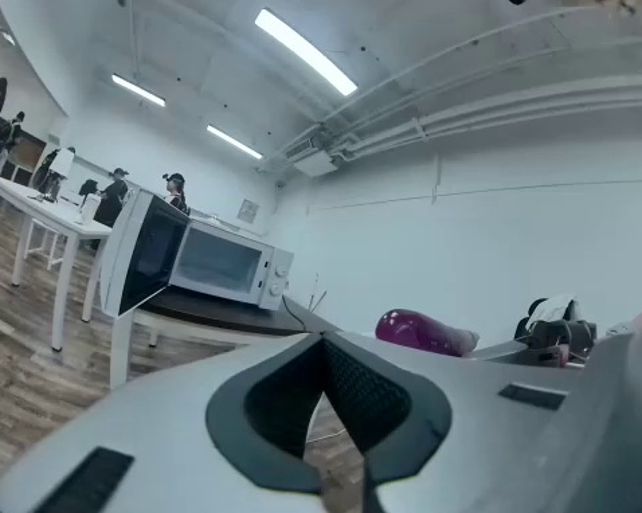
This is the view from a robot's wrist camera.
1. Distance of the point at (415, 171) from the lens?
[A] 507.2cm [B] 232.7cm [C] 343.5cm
[B] 232.7cm
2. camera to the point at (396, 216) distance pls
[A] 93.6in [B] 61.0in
[A] 93.6in
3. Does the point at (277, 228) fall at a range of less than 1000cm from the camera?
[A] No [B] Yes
[B] Yes
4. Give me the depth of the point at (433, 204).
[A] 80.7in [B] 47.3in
[A] 80.7in
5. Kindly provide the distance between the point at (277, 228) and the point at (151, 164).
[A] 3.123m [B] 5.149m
[A] 3.123m
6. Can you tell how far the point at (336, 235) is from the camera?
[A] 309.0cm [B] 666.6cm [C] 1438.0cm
[A] 309.0cm
